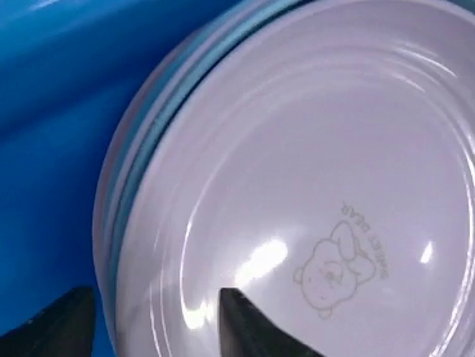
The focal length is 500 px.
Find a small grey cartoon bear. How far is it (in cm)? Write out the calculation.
Pixel: (333, 272)
Edges: (305, 297), (359, 247)
Span in the image = sqrt((359 - 305)^2 + (297 - 247)^2) = 74 px
True span: about 3.1 cm
Distance from the camera = focal length * true span / span in the image = 500 * 3.1 / 74 = 20.9 cm
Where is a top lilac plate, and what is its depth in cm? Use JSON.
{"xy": [372, 121], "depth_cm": 19.6}
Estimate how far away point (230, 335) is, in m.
0.13
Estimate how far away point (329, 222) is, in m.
0.21
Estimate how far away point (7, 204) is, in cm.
21.8
